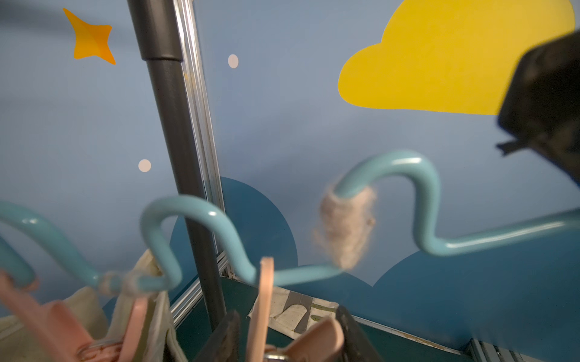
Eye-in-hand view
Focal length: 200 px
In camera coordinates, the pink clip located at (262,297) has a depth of 8 cm.
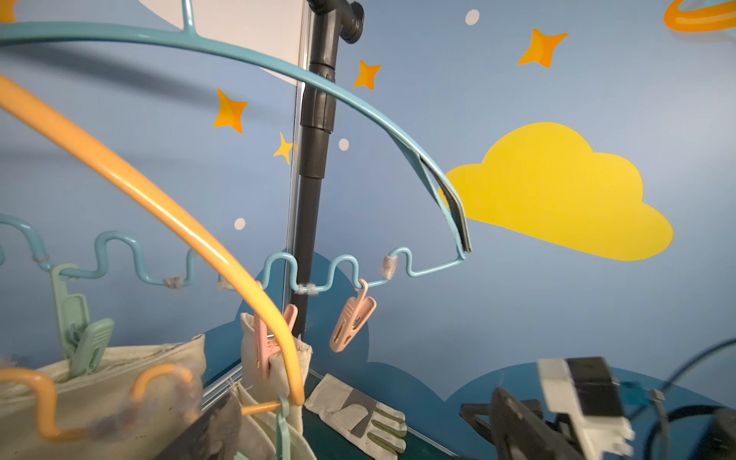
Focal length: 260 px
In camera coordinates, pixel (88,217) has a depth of 31 cm.
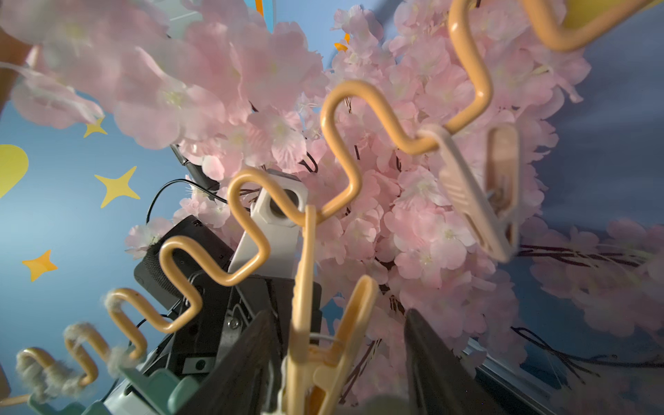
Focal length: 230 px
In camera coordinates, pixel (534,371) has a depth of 33 cm.
